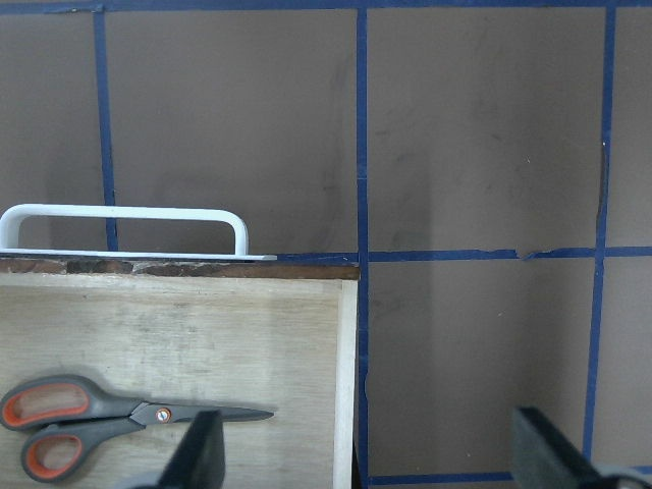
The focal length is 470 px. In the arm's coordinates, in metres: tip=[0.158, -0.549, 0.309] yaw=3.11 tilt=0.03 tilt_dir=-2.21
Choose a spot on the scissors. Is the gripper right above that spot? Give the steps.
Scissors: pixel (79, 417)
Spot straight below the gripper: (343, 315)
Error right in the picture ~ -0.196 m
Error up in the picture ~ -0.080 m
Picture right, in the arm's axes = (cos(yaw), sin(yaw)) = (cos(3.11), sin(3.11)) = (-1.000, 0.032)
Picture up, in the arm's axes = (-sin(yaw), cos(yaw)) = (-0.032, -1.000)
Move = error right * picture right + error up * picture up = -0.196 * (-1.000, 0.032) + (-0.080) * (-0.032, -1.000) = (0.199, 0.074) m
Target = tip + move = (0.158, -0.549) + (0.199, 0.074) = (0.357, -0.475) m
Distance to move = sqrt(0.199**2 + 0.074**2) = 0.212 m
Lined up (within 0.02 m)? 0.212 >= 0.02, so no
